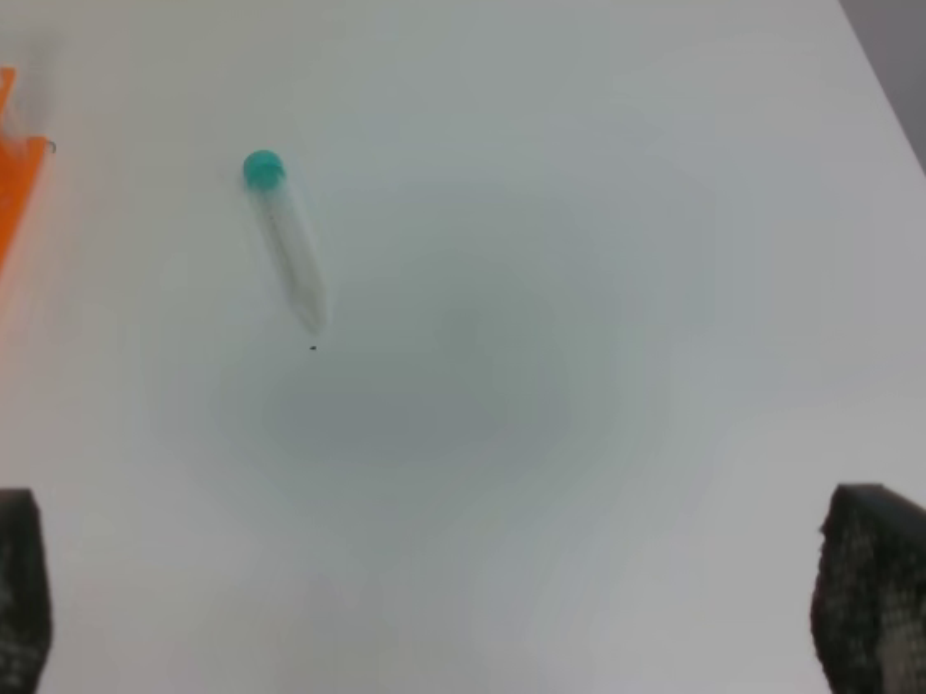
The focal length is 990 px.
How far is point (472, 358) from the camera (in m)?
0.45
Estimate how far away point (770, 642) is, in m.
0.36
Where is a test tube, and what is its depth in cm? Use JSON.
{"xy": [284, 241], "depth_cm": 51.0}
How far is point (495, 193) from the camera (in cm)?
52.3
